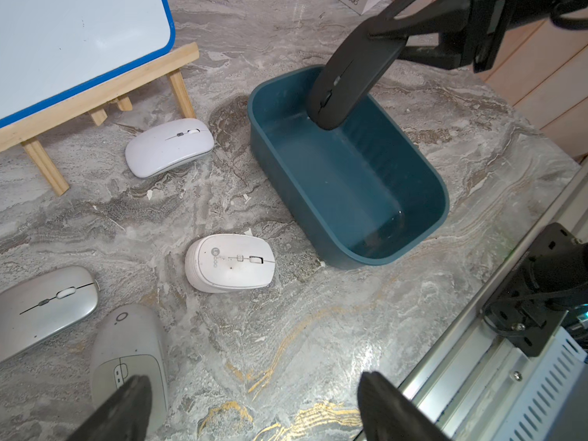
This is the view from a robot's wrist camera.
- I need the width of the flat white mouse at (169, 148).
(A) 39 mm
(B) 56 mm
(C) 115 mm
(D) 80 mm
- B
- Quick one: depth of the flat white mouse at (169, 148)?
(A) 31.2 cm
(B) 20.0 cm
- A
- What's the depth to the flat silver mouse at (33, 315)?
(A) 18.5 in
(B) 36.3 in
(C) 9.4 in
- C
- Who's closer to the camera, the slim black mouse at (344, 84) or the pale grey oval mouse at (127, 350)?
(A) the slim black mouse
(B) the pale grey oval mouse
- B
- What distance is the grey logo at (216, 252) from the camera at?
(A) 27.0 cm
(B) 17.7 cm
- A
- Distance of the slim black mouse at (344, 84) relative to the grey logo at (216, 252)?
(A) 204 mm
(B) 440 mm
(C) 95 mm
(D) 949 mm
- A
